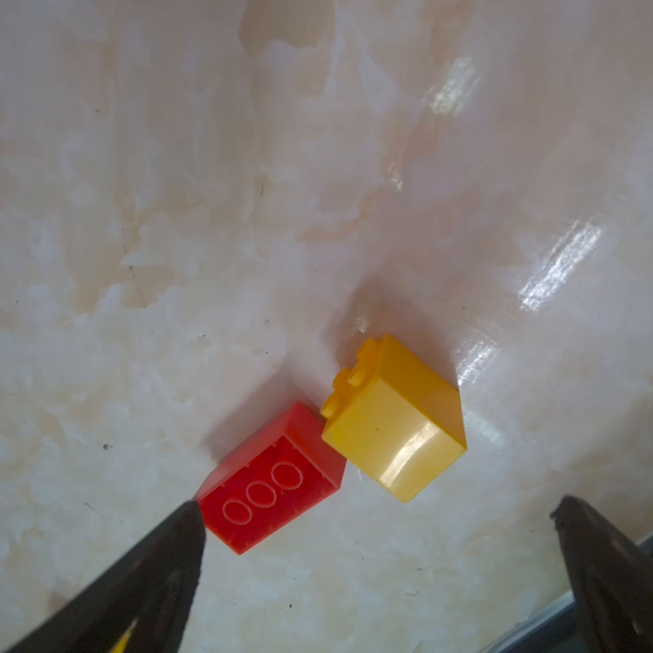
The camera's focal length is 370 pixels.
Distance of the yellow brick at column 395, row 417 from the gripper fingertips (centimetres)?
The fingertips are 3.1 centimetres from the yellow brick at column 395, row 417.
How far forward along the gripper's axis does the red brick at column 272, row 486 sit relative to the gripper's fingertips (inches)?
Approx. 1.6 inches.
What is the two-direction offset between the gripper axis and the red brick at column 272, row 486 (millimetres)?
The in-plane displacement from the gripper axis to the red brick at column 272, row 486 amounts to 43 millimetres to the left and 35 millimetres down.
